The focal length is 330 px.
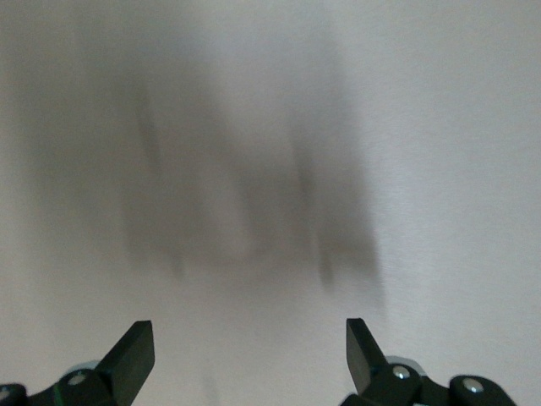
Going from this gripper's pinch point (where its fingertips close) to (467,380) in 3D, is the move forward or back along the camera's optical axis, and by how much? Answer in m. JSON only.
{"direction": "back", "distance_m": 0.066}

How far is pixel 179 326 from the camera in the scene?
217 millimetres

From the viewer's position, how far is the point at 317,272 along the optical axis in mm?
201

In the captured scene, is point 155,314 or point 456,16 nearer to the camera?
point 456,16

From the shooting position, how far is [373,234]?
0.19 m

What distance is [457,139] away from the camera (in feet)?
0.60

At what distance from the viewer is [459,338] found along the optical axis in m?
0.19

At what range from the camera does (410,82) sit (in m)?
0.18

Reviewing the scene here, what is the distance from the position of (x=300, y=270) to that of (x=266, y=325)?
42 millimetres

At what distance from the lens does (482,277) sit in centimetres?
18.6

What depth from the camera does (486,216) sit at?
0.600 feet

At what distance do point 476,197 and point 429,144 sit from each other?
0.04 metres

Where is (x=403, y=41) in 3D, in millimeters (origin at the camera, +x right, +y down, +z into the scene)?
(74, -92, 182)

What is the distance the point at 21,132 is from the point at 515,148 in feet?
1.01

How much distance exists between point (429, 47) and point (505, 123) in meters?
0.06

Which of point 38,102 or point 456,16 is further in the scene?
point 38,102

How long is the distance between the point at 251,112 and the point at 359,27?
3.07 inches

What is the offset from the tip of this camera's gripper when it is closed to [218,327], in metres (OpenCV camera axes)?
(-0.025, 0.021, 0.049)

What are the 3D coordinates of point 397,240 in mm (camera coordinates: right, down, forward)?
(74, 21, 192)

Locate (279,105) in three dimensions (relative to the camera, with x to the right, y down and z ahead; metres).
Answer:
(0.004, -0.059, 0.195)

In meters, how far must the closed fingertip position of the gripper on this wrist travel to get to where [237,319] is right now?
0.05

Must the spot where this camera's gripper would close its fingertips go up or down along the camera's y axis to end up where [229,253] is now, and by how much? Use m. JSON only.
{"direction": "up", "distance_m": 0.029}

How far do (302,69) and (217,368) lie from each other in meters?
0.20

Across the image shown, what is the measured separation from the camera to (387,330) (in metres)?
0.20
